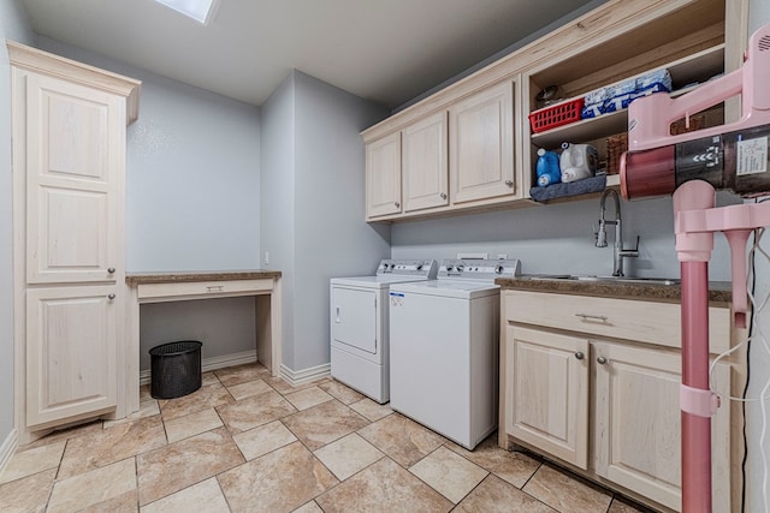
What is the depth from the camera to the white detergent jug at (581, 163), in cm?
168.5
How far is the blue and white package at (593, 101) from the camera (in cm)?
158.8
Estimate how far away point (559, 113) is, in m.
1.694
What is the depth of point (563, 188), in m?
1.629
